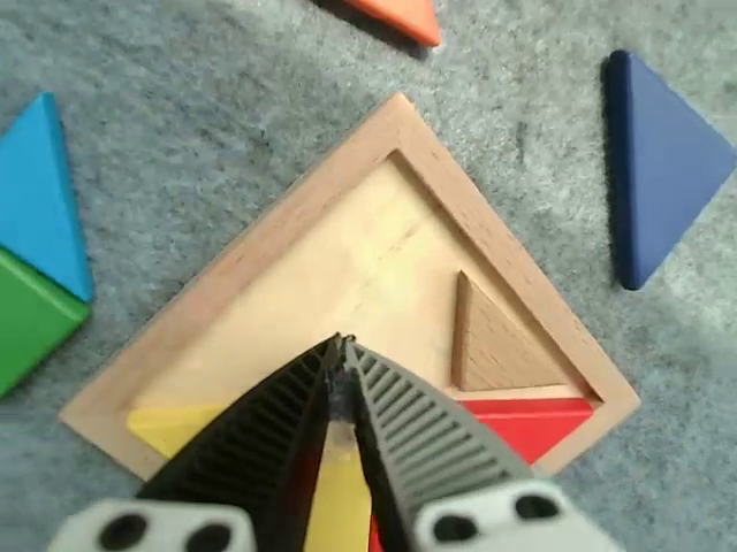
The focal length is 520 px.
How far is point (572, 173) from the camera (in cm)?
14.7
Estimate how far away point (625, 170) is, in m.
0.14
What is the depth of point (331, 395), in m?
0.12
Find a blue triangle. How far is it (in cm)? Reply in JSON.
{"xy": [39, 223], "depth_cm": 12.0}
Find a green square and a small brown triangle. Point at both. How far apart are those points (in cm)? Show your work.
Green square: at (39, 313), depth ≈ 12.4 cm
Small brown triangle: at (495, 357), depth ≈ 15.2 cm
Offset across the image ≈ 11.7 cm
Depth offset = 15.2 - 12.4 = 2.8 cm
Straight-line distance = sqrt(offset across the image^2 + depth offset^2) = sqrt(11.7^2 + 2.8^2) = 12.0 cm
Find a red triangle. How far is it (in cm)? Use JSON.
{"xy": [533, 424], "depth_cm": 15.6}
